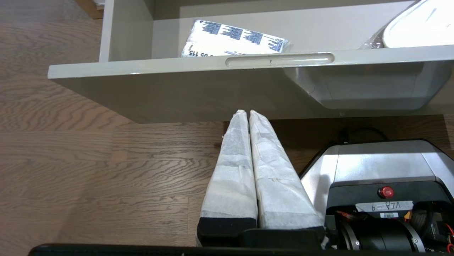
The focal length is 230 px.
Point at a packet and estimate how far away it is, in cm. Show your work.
Position in the image: (232, 37)
Edges: (187, 38), (274, 36)
Span in pixels = √((274 - 187)² + (38 - 36)²) = 87 px
Physical span ≈ 17.8 cm
Distance = focal length · physical span / span in pixels = 230 · 17.8 / 87 = 47.1 cm
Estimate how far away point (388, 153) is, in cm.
57.8
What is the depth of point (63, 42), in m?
1.038
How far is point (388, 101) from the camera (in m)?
0.370
